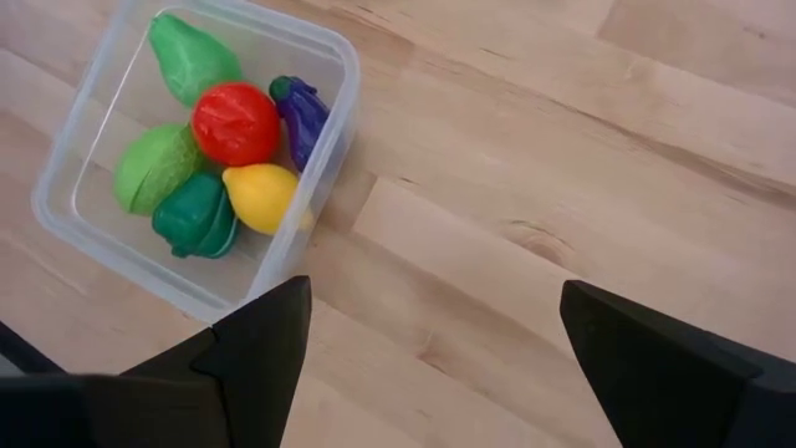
How much further along its pointing direction must the tool tip go to reach the level of the green fruit at <162, 157>? Reply in plain English.
=> Around 6.2 in to go.
How far forward must the end effector still travel before its fingertips come level with the purple eggplant at <302, 110>? Reply in plain English.
=> Approximately 6.6 in.
my fingertips and the yellow toy lemon at <261, 184>: how far apart? Reply in plain English.
=> The yellow toy lemon at <261, 184> is 6.7 in away.
The purple eggplant at <302, 110> is the target. How far do I shift sideways and vertically to align? Reply in plain English.
=> Correction is 2.7 in left and 1.4 in up.
From the jaws, how far left or right is the green fruit at <162, 157>? Reply in plain English.
=> My estimate is 6.3 in left.
